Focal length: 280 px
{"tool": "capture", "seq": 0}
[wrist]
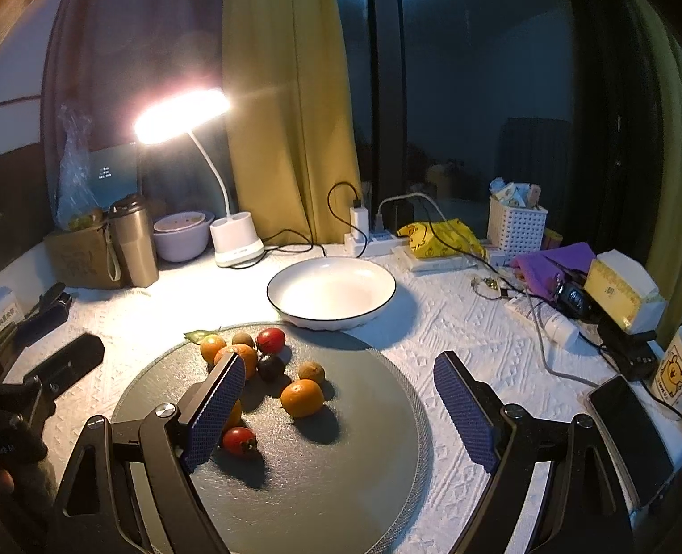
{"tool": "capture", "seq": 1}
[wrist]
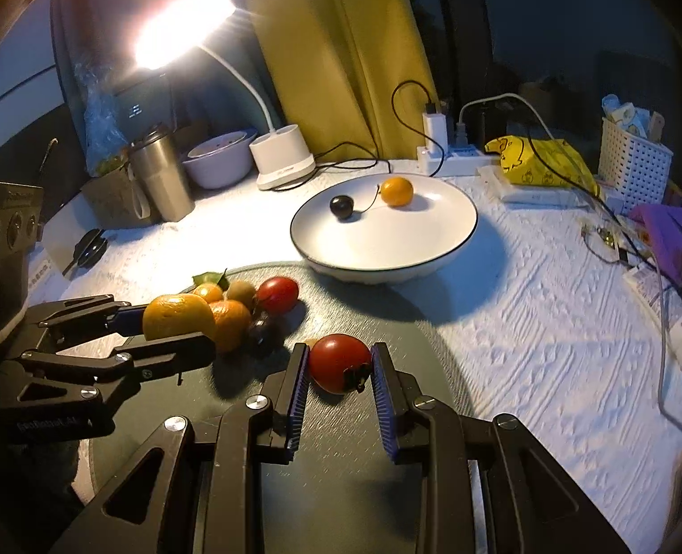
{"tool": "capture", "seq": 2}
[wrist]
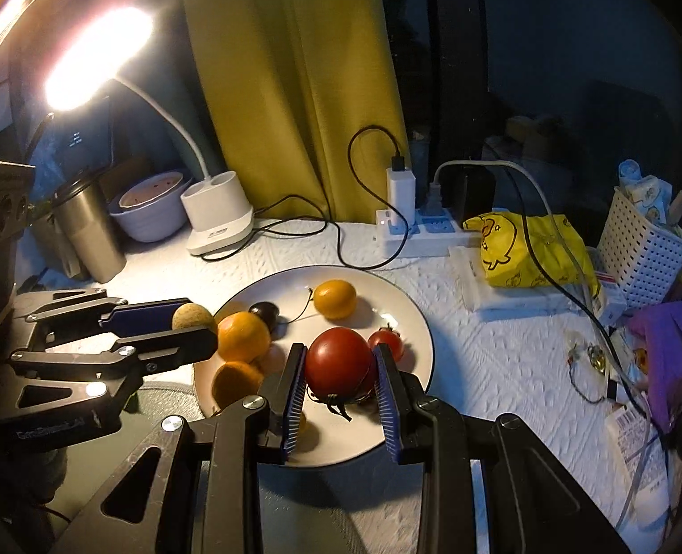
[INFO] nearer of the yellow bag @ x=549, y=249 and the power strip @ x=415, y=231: The yellow bag
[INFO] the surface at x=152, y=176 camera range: 0.384 m
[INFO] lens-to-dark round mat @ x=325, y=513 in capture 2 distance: 0.119 m
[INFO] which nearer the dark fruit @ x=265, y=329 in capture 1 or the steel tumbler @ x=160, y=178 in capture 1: The dark fruit
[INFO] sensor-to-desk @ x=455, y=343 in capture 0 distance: 0.296 m
